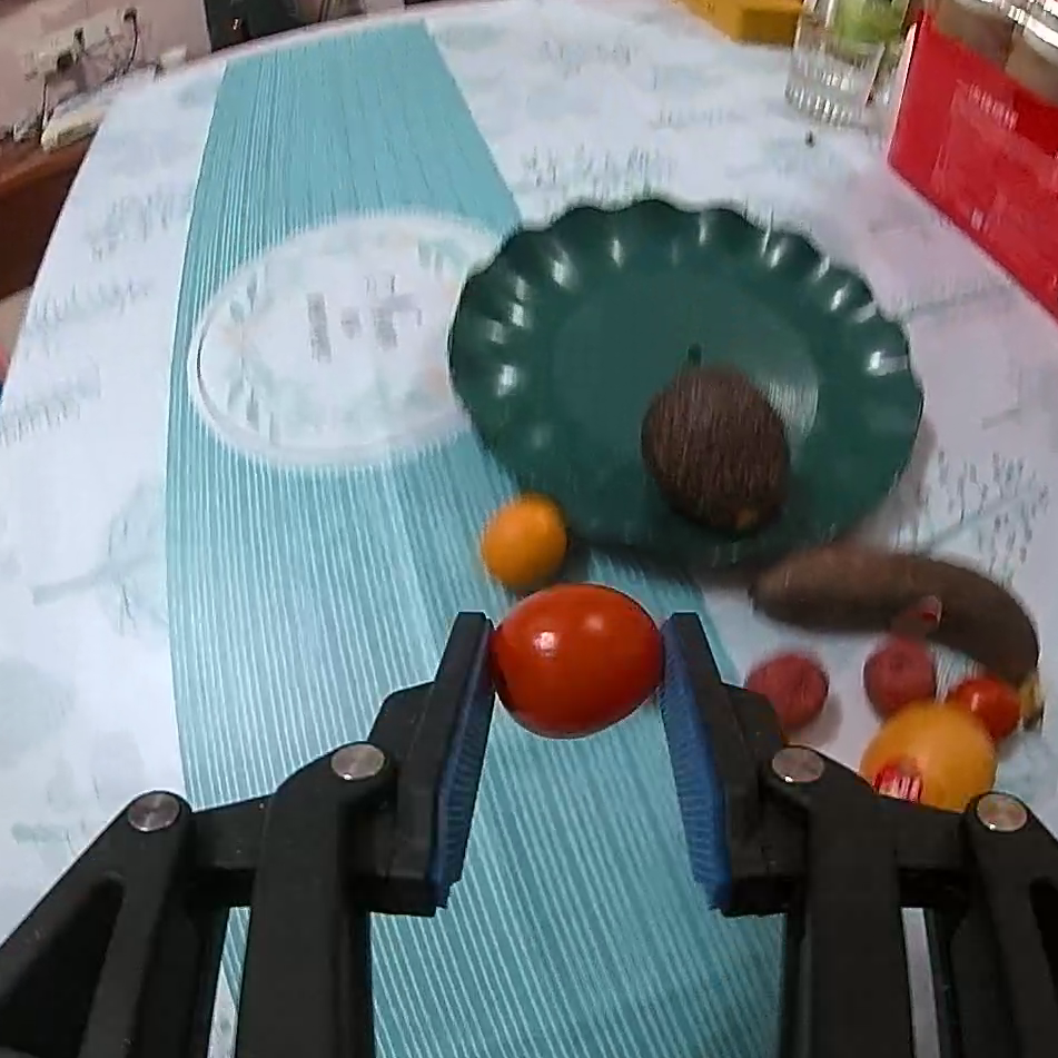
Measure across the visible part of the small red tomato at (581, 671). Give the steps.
Actual size ≈ 2.6 cm
Opposite edges: (555, 585), (600, 730)
Apparent size = √((600 − 555)² + (730 − 585)²) = 152 px
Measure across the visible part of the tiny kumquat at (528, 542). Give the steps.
Actual size ≈ 3.8 cm
Opposite edges: (487, 573), (563, 516)
Apparent size = √((563 − 487)² + (573 − 516)²) = 95 px
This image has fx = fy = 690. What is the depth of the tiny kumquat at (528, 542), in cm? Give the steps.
Distance = focal length × actual size ÷ apparent size = 690 × 3.8 ÷ 95 = 27.6 cm
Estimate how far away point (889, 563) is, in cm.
25.8
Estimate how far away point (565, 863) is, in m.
0.22
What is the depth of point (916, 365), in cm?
36.7
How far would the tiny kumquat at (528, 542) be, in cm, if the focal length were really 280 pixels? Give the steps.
Distance = focal length × actual size ÷ apparent size = 280 × 3.8 ÷ 95 = 11.2 cm
